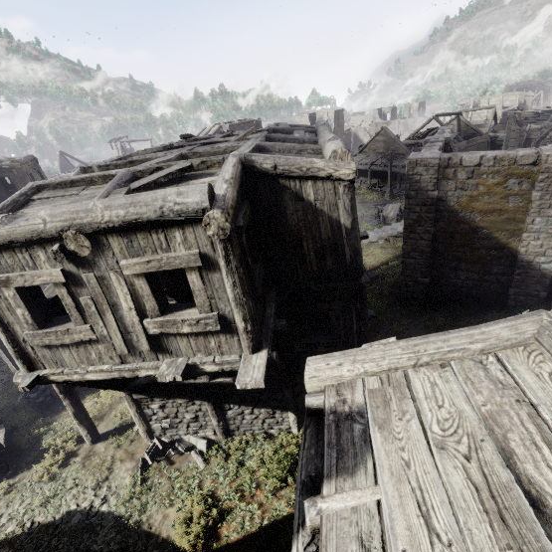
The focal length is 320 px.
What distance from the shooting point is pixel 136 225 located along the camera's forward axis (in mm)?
4927

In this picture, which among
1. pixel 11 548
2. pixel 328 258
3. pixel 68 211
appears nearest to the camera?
pixel 68 211

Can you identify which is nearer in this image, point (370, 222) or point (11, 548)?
point (11, 548)

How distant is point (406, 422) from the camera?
2.56 m

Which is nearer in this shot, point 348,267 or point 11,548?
point 348,267

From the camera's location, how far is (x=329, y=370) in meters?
3.35

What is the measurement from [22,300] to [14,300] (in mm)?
136

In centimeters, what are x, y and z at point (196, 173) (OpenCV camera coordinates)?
(-160, -207, 656)

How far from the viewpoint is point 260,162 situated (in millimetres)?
6652

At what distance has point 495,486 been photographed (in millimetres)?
1905

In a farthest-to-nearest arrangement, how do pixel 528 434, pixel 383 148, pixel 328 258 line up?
pixel 383 148 → pixel 328 258 → pixel 528 434

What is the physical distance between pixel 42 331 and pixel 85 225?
247 cm

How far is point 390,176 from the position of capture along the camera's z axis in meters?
33.3

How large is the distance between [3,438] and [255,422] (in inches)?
358

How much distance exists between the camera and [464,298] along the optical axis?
15.2m

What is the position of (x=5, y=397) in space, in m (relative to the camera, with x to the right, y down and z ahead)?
(-12.29, 5.53, 14.79)

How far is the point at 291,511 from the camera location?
7.40 m

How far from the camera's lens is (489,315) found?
14.1m

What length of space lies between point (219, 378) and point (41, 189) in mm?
6261

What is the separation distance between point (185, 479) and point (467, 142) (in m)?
45.7

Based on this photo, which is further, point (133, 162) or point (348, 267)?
point (133, 162)

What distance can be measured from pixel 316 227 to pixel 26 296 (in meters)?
5.71

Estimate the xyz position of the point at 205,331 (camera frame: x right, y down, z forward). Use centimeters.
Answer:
(-127, 101, 577)
